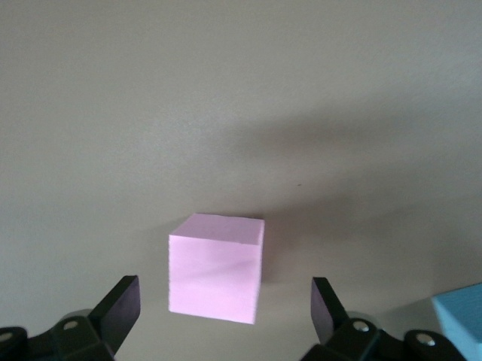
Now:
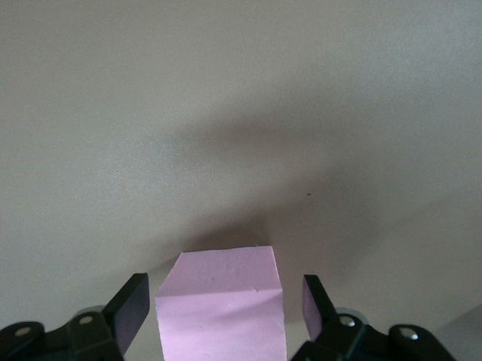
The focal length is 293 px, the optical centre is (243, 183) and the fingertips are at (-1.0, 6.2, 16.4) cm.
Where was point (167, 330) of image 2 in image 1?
[175, 260]
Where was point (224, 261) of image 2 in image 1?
[224, 223]
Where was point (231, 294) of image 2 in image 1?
[222, 243]
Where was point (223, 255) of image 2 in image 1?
[224, 219]
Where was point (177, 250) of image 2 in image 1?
[190, 211]
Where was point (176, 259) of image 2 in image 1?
[189, 216]
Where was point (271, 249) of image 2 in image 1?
[262, 221]
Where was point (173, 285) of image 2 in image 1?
[184, 230]
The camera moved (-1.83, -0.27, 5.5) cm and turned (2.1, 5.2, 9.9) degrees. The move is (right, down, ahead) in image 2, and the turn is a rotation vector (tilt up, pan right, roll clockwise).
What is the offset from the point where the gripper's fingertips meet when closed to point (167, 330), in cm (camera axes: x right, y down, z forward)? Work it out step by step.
Same point in image 1: (175, 260)
Lens distortion: small
Corrected for the turn = (175, 260) rotated by (-2.1, -5.2, -9.9) degrees = (161, 287)
Parallax in y = 287 - 330 = -43 px
Pixels from centre = 287 - 183 = 104 px
Depth = (focal length * move down - pixels from centre * move ahead) / parallax = (293 * (-0.27) - 104 * 5.5) / (-43) = (-79.11 - 572) / (-43) = -651.11 / (-43) = 15.1 cm
Right of the camera = (x - centre x) * depth / focal length = (167 - 243) * 15.1 / 293 = -3.9 cm
Down from the camera = (y - centre y) * depth / focal length = (330 - 183) * 15.1 / 293 = 7.6 cm
From the fingertips = (right, down, depth) - fingertips = (-3.9, 7.6, 15.1) - (-1.0, 6.2, 16.4) = (-2.9, 1.4, -1.3) cm
Between the fingers? maybe
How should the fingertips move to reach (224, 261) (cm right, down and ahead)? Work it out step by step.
Same point in image 1: (224, 223)
Lens distortion: small
Corrected for the turn = (224, 223) rotated by (-2.1, -5.2, -9.9) degrees = (205, 239)
Parallax in y = 239 - 261 = -22 px
Pixels from centre = 239 - 183 = 56 px
Depth = (focal length * move down - pixels from centre * move ahead) / parallax = (293 * (-0.27) - 56 * 5.5) / (-22) = (-79.11 - 308) / (-22) = -387.11 / (-22) = 17.6 cm
Right of the camera = (x - centre x) * depth / focal length = (224 - 243) * 17.6 / 293 = -1.1 cm
Down from the camera = (y - centre y) * depth / focal length = (261 - 183) * 17.6 / 293 = 4.7 cm
From the fingertips = (right, down, depth) - fingertips = (-1.1, 4.7, 17.6) - (-1.0, 6.2, 16.4) = (-0.1, -1.5, 1.2) cm
Between the fingers? maybe
